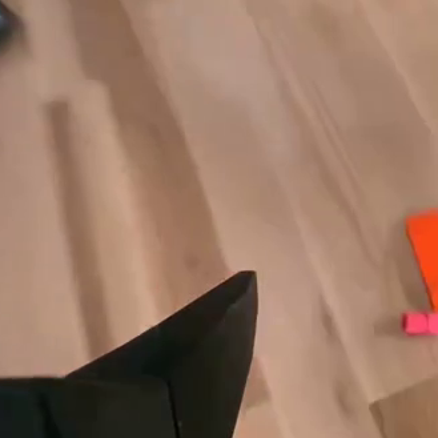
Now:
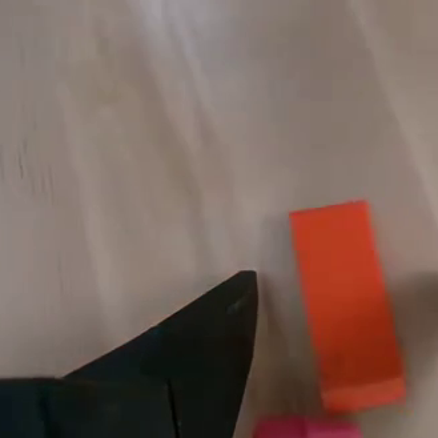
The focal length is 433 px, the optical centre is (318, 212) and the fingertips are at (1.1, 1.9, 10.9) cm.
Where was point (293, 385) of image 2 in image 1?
[415, 295]
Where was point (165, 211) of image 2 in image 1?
[341, 227]
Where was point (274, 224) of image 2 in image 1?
[396, 228]
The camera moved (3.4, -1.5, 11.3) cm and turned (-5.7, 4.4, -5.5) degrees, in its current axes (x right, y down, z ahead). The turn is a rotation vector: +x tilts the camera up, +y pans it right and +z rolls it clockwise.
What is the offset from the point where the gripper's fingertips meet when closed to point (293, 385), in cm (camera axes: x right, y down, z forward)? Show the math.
Match in image 1: (415, 295)
Lens distortion: small
Without the rotation = (415, 295) rotated by (5.7, -4.4, 5.5) degrees = (373, 257)
Shift in y = 257 - 385 = -128 px
Pixels from centre = 257 - 212 = 45 px
Depth = (focal length * move down - pixels from centre * move ahead) / shift = (433 * (-1.5) - 45 * 11.3) / (-128) = (-649.5 - 508.5) / (-128) = -1158 / (-128) = 9.0 cm
Right of the camera = (x - centre x) * depth / focal length = (293 - 318) * 9.0 / 433 = -0.5 cm
Down from the camera = (y - centre y) * depth / focal length = (385 - 212) * 9.0 / 433 = 3.6 cm
Offset = (right, down, depth) - fingertips = (-0.5, 3.6, 9.0) - (1.1, 1.9, 10.9) = (-1.6, 1.7, -1.9) cm
Between the fingers? maybe
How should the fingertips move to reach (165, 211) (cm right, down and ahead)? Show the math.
Match in image 1: (341, 227)
Lens distortion: small
Without the rotation = (341, 227) rotated by (5.7, -4.4, 5.5) degrees = (308, 184)
Shift in x = 308 - 165 = 143 px
Pixels from centre = 308 - 318 = -10 px
Depth = (focal length * move right - pixels from centre * move ahead) / shift = (433 * 3.4 - (-10) * 11.3) / 143 = (1472.2 - (-113)) / 143 = 1585.2 / 143 = 11.1 cm
Right of the camera = (x - centre x) * depth / focal length = (165 - 318) * 11.1 / 433 = -3.9 cm
Down from the camera = (y - centre y) * depth / focal length = (211 - 212) * 11.1 / 433 = 0.0 cm
Offset = (right, down, depth) - fingertips = (-3.9, 0.0, 11.1) - (1.1, 1.9, 10.9) = (-5.0, -1.9, 0.2) cm
Between the fingers? maybe
